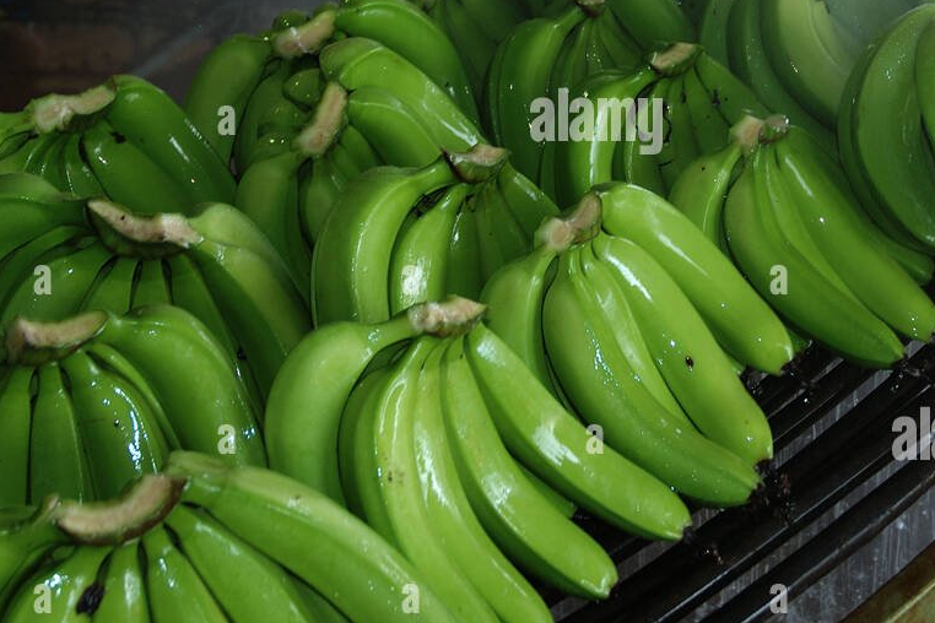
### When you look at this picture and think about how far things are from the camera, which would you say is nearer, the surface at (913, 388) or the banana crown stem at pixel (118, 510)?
It's the banana crown stem at pixel (118, 510).

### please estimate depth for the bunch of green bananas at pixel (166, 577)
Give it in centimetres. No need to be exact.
The bunch of green bananas at pixel (166, 577) sits about 95 centimetres away.

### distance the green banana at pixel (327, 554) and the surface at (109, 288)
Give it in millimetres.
They're about 267 millimetres apart.

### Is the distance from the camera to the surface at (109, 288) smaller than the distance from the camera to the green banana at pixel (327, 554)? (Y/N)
N

